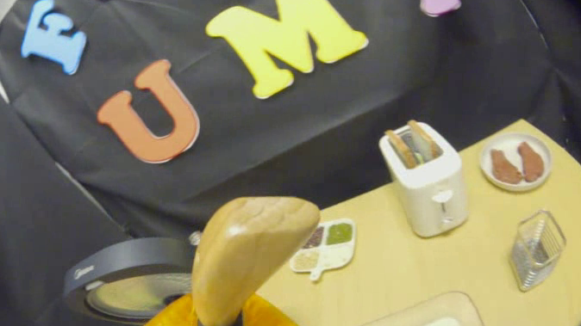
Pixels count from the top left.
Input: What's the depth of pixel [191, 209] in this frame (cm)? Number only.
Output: 89.0
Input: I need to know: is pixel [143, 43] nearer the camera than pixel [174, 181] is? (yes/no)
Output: Yes
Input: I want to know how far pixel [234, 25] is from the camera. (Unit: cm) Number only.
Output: 68.0
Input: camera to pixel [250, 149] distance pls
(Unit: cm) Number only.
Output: 81.3
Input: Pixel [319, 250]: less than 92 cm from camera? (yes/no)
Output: Yes
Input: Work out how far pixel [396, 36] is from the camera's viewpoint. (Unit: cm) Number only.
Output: 67.5
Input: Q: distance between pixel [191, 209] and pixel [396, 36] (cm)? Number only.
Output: 90.6
